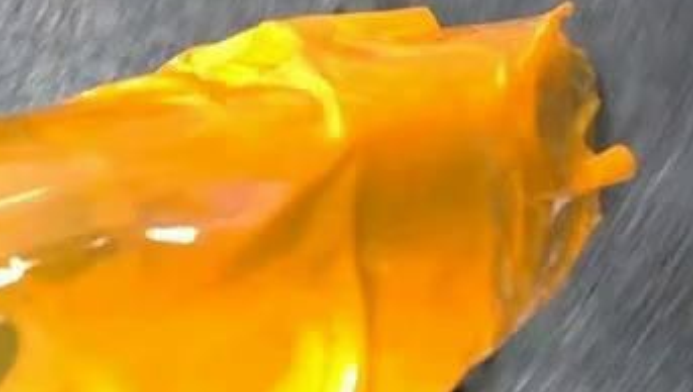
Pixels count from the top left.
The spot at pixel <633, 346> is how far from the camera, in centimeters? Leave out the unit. 65.9
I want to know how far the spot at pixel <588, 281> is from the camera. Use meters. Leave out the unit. 0.659
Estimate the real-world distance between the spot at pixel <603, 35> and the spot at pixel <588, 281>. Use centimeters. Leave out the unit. 17.8
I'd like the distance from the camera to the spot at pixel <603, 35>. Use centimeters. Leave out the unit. 60.9
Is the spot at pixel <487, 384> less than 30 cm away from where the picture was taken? No
